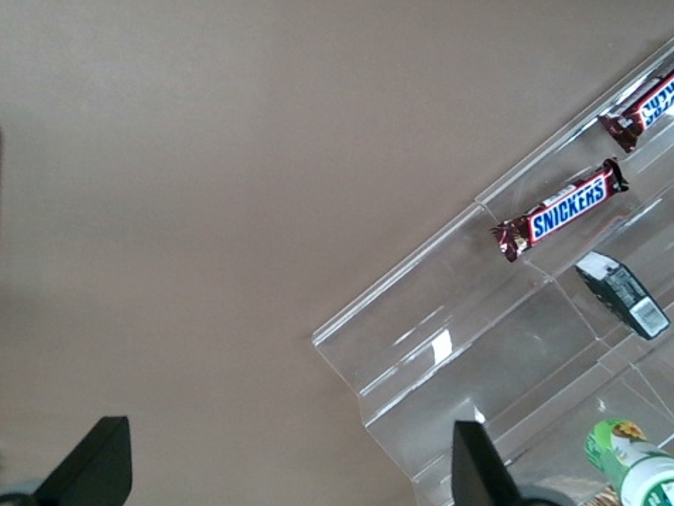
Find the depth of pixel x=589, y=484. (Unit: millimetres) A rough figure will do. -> 572 millimeters.
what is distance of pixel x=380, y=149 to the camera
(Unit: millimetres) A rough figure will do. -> 589 millimeters.
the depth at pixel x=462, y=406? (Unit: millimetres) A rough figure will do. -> 625 millimeters.
